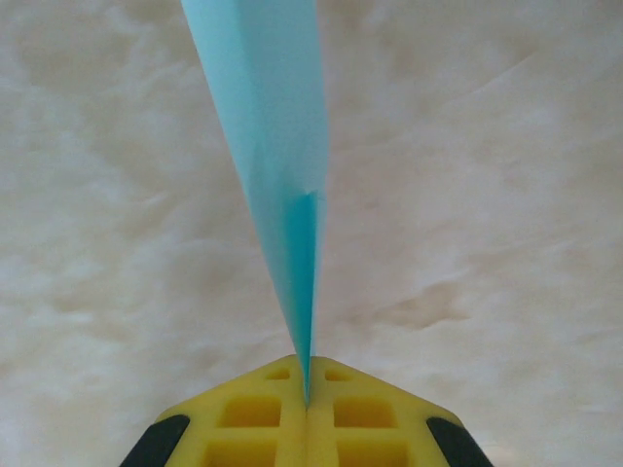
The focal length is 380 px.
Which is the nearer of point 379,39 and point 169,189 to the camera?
point 169,189

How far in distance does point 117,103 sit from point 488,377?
0.303 meters

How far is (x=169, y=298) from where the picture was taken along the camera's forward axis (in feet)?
0.786

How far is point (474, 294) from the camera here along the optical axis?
0.256 metres

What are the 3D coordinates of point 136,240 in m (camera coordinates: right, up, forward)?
(-0.106, -0.003, 0.241)

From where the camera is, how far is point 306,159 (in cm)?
25.8

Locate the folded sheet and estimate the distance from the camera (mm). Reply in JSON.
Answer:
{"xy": [268, 146], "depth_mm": 258}

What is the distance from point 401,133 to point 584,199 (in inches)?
5.49

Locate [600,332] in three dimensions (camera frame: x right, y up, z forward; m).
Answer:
(0.203, -0.066, 0.261)

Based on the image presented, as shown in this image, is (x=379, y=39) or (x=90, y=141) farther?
(x=379, y=39)

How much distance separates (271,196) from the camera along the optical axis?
254 millimetres

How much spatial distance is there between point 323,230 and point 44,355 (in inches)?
7.42

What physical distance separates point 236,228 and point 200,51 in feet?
0.402

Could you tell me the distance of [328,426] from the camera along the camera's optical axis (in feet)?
0.203

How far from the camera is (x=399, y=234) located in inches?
10.04

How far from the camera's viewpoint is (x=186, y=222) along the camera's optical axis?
9.63 inches

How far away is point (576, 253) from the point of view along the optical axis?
0.264 meters
